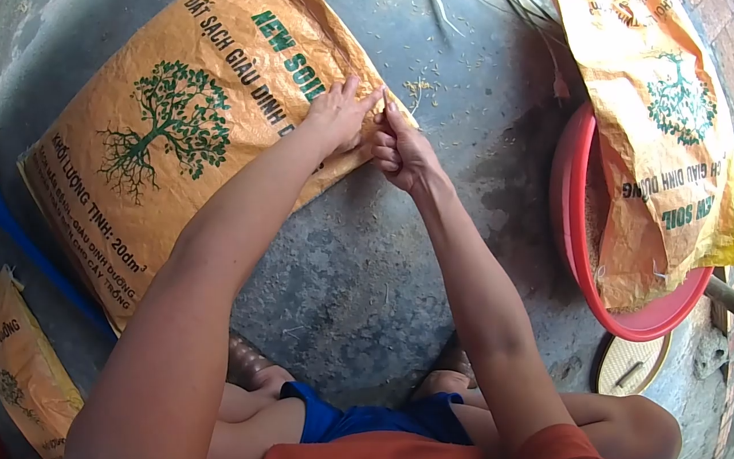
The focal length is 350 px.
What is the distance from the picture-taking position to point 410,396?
56.7 cm

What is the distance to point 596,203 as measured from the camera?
46.4cm

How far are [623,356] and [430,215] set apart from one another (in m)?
0.625

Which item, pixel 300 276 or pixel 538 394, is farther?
pixel 300 276

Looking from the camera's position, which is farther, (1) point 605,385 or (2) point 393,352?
(1) point 605,385

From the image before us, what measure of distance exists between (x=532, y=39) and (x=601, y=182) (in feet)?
0.878

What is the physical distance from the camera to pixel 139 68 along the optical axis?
1.288 feet

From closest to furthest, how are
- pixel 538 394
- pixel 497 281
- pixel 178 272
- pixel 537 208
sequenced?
pixel 178 272
pixel 538 394
pixel 497 281
pixel 537 208

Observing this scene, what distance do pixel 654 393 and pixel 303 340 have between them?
0.970 metres

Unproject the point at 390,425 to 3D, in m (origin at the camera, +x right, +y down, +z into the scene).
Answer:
(0.029, 0.216, 0.348)

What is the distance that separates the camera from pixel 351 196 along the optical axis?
1.662 feet

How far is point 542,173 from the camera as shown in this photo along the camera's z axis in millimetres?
531

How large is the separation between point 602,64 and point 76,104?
0.764m

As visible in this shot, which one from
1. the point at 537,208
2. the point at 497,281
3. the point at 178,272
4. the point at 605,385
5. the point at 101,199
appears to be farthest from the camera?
the point at 605,385

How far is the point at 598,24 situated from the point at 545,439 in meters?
0.529

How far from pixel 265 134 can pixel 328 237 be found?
0.569ft

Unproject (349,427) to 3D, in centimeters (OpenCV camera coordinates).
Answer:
(-1.7, 22.3, 35.2)

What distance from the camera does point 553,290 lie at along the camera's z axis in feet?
1.855

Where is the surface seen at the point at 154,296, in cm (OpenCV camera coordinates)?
(-12.0, 3.6, 17.1)

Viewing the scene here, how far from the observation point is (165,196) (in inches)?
16.58

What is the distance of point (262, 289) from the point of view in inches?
20.07

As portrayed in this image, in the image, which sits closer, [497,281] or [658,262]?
[497,281]

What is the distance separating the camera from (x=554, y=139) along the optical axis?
52.4cm
